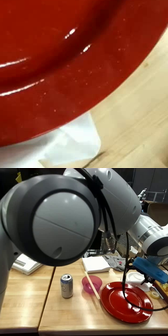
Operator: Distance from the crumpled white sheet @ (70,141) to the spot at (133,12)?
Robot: 0.093m
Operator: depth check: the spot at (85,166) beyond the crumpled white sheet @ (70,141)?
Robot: Yep
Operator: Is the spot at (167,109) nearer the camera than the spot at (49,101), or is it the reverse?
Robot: The spot at (49,101)
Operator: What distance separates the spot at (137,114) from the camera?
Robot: 0.336m
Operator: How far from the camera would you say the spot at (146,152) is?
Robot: 0.361m
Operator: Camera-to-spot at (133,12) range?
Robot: 0.259m
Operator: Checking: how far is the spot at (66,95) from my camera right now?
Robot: 0.256m
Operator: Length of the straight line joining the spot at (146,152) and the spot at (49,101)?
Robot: 0.143m
